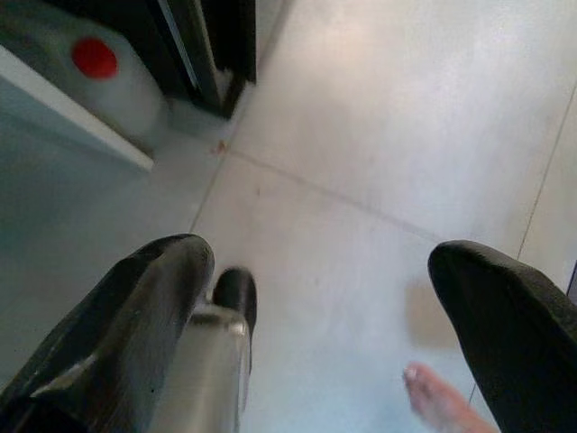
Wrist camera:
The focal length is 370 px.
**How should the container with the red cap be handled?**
Keep it upright and grip it firmly.

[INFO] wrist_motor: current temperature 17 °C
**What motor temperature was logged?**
The logged wrist motor temperature was 17 °C.

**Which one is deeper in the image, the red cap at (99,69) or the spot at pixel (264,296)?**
The spot at pixel (264,296).

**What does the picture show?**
Two dark gripper fingers are seen above a pale tiled floor, with a whitish container with a red cap at the upper left and part of a bare foot at the lower right.

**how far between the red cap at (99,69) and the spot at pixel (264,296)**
About 41.9 centimeters.

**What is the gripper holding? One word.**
Nothing

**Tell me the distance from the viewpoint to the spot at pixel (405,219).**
About 65.3 centimeters.

